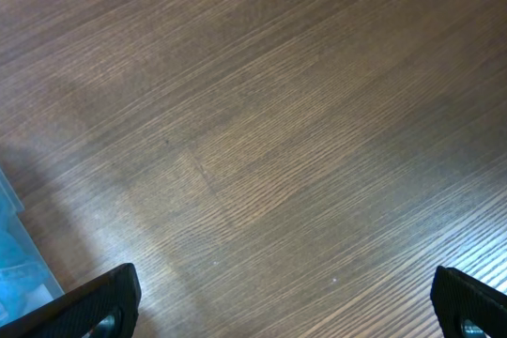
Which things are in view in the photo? A wood-grain surface, two gripper fingers, and part of a light blue container
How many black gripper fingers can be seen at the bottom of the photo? Two black gripper fingers can be seen.
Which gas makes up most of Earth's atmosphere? Nitrogen
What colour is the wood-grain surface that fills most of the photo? The wood-grain surface is brown.
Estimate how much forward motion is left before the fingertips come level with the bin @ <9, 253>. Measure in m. 0.137 m
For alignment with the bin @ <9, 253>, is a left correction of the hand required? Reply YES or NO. YES
